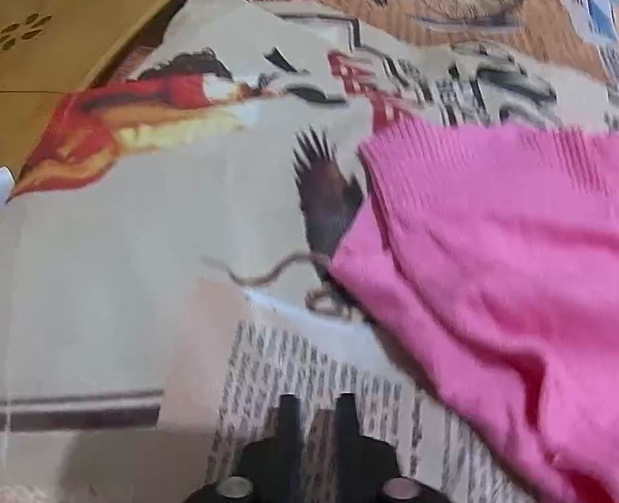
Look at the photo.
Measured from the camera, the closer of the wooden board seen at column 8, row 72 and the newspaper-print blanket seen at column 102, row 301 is the newspaper-print blanket.
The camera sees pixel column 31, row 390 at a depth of 122 mm.
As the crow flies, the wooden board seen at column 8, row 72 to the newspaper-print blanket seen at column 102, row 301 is 349 mm.
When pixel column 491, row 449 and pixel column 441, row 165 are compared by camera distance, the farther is pixel column 441, row 165.
